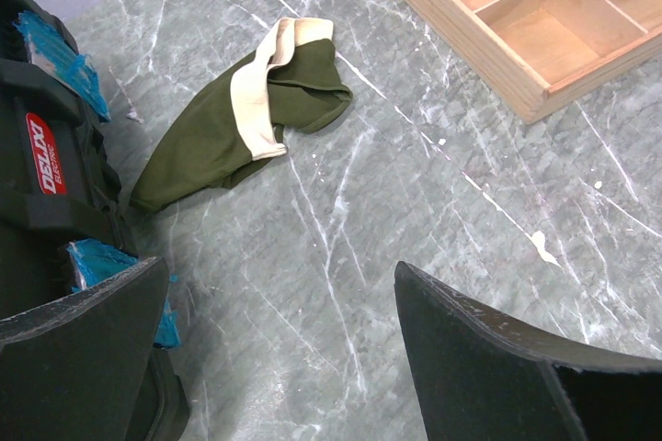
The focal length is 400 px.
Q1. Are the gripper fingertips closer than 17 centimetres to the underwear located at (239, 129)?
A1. No

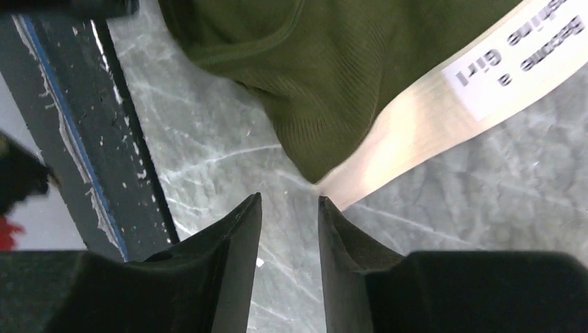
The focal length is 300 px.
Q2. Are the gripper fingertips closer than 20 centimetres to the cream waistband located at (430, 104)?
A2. Yes

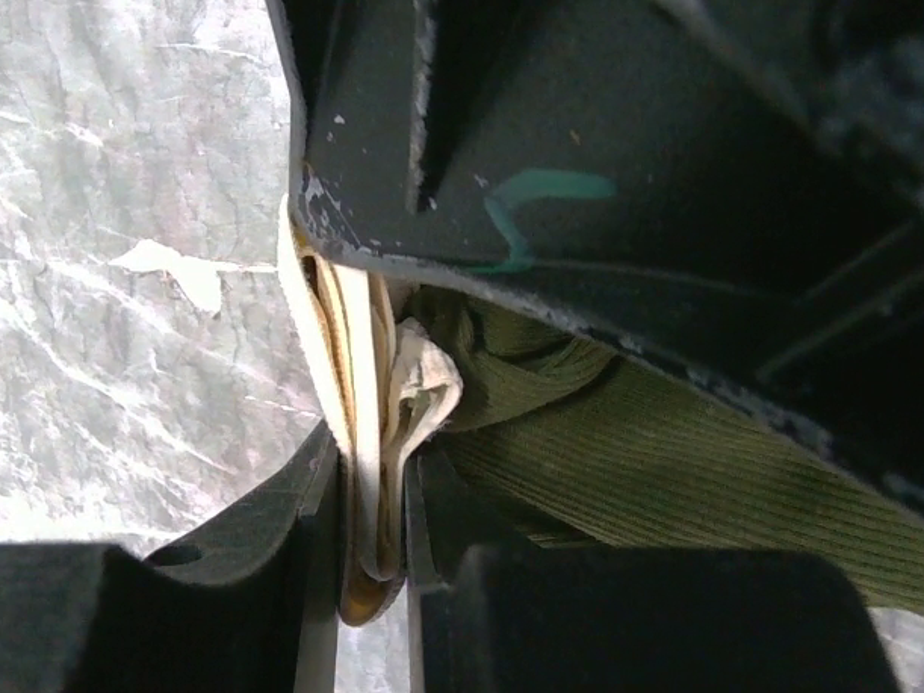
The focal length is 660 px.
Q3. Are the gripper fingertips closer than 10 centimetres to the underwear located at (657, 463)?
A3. Yes

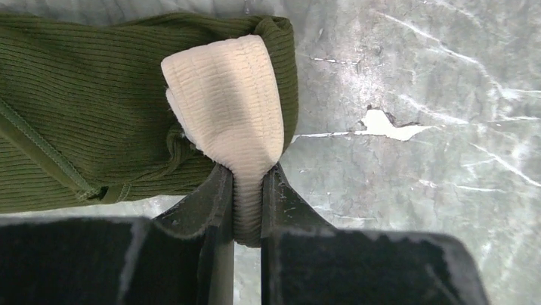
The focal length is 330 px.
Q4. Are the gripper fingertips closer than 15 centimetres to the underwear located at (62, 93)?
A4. Yes

